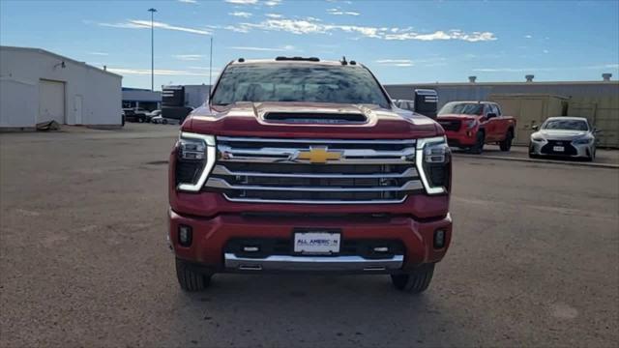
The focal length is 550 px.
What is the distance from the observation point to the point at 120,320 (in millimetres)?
3877

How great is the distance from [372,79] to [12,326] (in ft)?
12.1

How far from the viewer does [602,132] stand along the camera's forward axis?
28.3 metres

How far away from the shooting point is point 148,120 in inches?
2360

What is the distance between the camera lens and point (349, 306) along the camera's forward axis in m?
4.29

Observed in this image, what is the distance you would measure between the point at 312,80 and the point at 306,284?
1852 millimetres

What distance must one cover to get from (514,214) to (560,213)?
82 centimetres

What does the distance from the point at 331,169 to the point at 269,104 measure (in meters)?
1.00

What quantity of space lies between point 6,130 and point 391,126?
33689 millimetres

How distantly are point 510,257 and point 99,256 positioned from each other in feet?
13.8

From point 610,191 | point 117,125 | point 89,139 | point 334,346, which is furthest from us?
point 117,125

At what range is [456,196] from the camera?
32.4 feet

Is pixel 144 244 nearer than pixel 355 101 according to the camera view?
No

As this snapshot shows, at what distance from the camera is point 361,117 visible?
12.7ft

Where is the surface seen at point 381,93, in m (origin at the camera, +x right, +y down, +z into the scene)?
(0.67, -0.75, 5.16)

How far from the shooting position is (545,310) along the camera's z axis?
4293mm

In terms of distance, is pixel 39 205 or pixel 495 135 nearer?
pixel 39 205

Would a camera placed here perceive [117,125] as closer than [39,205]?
No

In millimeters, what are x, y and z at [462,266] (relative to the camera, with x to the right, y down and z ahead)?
(1507, 908, 5438)

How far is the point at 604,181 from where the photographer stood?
13.1m

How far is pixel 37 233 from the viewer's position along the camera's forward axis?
6.31 m

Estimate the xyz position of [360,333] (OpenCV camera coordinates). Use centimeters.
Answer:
(35, 109, 376)

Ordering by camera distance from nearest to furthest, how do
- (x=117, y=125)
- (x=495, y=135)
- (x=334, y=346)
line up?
(x=334, y=346)
(x=495, y=135)
(x=117, y=125)
